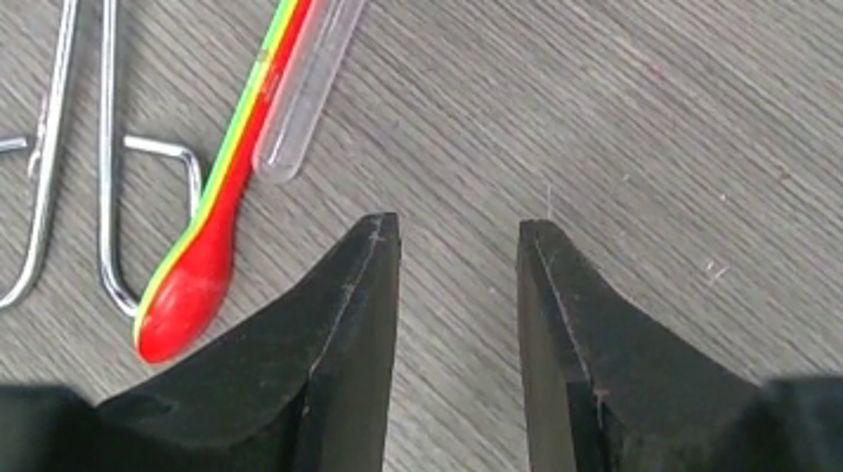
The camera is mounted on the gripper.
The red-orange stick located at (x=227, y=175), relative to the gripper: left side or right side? left
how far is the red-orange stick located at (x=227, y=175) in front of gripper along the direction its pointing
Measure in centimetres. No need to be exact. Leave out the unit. 6
